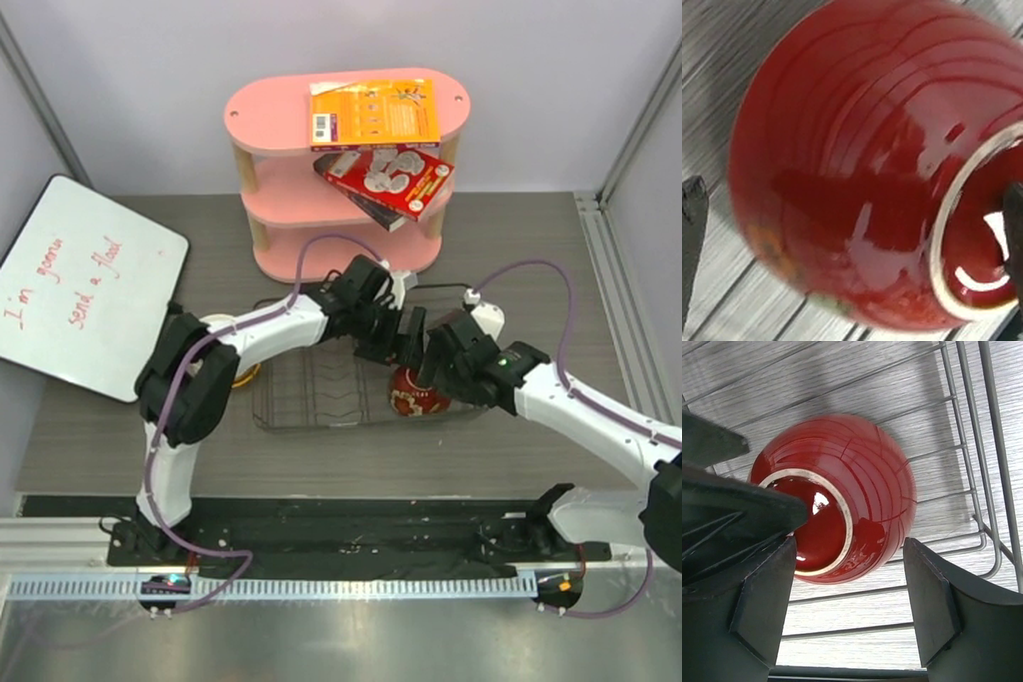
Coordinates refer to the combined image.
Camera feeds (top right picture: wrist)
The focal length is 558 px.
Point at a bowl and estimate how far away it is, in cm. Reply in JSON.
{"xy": [870, 149], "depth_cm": 13.8}
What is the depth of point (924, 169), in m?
0.136
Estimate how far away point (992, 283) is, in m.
0.150
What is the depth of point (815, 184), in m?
0.143
